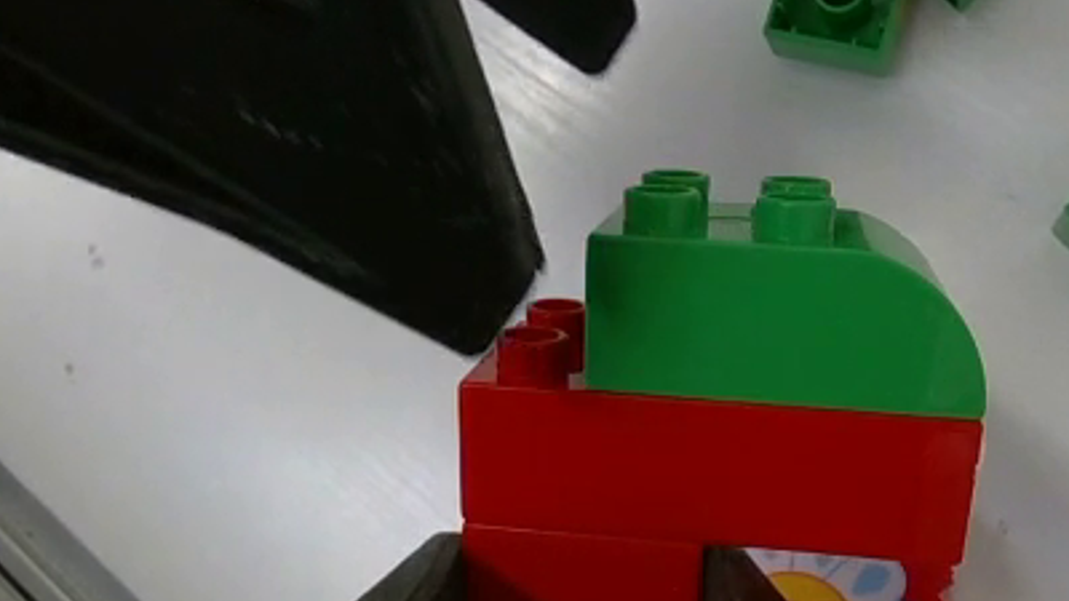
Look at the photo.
If you subtract the horizontal image position of the green brick at <789, 300> from that of the red lego at <605, 599>, measured from the left edge, is the result positive?
No
If you cut the photo vertically between the green brick at <789, 300> and the red lego at <605, 599>, would the red lego at <605, 599> be on the left-hand piece?
Yes
